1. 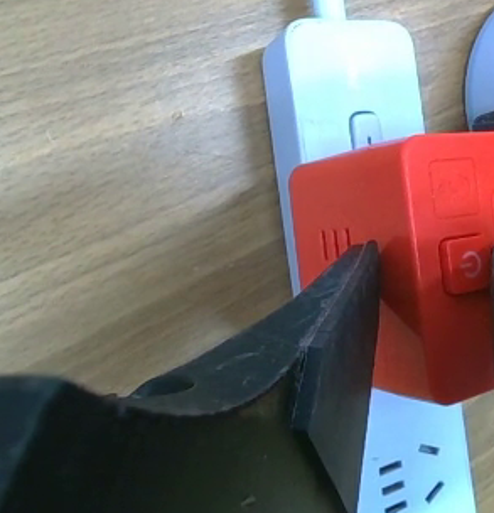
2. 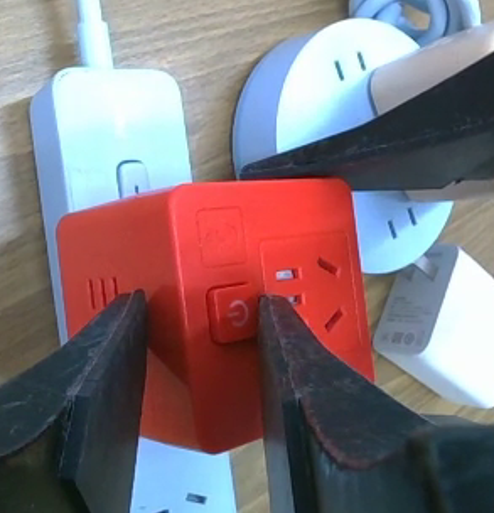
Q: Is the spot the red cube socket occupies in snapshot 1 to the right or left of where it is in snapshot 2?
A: Right
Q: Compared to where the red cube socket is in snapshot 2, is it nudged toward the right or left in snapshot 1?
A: Right
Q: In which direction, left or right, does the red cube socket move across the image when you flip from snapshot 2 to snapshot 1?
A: Right
